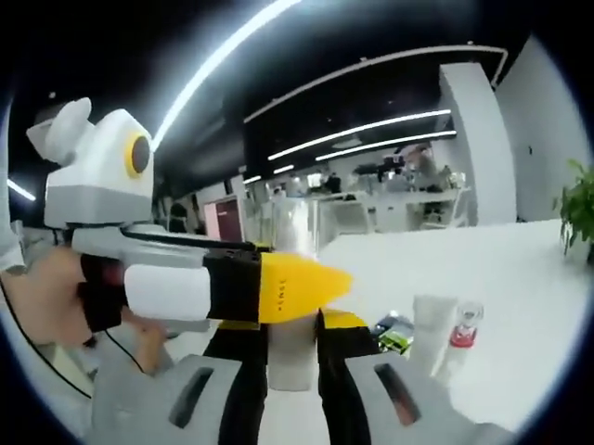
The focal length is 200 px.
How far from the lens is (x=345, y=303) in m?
0.530

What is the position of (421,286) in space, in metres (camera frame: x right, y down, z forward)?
(0.390, 0.188, 0.484)

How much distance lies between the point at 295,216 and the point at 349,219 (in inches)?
85.08

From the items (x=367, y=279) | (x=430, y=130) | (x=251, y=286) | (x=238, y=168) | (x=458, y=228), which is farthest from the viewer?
(x=430, y=130)

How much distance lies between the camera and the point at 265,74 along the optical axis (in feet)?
7.420

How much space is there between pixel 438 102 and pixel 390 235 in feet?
12.249

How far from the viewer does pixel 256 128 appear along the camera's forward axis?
4029 millimetres

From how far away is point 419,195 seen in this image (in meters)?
2.472

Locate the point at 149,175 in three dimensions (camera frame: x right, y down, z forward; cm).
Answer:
(-9.7, -3.3, 10.5)

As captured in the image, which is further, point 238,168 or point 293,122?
point 293,122

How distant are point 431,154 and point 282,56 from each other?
3693mm

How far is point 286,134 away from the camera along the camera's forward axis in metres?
4.375

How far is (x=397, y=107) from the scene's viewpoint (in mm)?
3066

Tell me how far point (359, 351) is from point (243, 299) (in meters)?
0.051

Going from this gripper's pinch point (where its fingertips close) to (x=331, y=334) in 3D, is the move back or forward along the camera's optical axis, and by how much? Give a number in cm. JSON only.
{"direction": "back", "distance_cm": 4.8}

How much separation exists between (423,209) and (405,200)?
732 millimetres

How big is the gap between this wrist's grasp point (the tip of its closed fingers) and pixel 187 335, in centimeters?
57.0

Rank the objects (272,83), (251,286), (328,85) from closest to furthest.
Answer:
(251,286), (272,83), (328,85)

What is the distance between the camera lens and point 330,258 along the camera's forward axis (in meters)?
0.934

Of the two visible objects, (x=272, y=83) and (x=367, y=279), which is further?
(x=272, y=83)

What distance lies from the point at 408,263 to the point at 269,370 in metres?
0.728

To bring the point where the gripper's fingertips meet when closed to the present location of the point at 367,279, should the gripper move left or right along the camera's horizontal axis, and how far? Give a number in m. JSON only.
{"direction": "right", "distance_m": 0.247}

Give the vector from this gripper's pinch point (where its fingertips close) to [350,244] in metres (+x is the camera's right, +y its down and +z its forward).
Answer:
(0.311, 0.058, 0.949)

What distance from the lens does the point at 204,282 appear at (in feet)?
0.201

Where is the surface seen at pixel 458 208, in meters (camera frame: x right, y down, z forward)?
(1.481, -0.144, 1.307)

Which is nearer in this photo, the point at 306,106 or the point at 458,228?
the point at 458,228

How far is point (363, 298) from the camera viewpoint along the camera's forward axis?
53.2cm
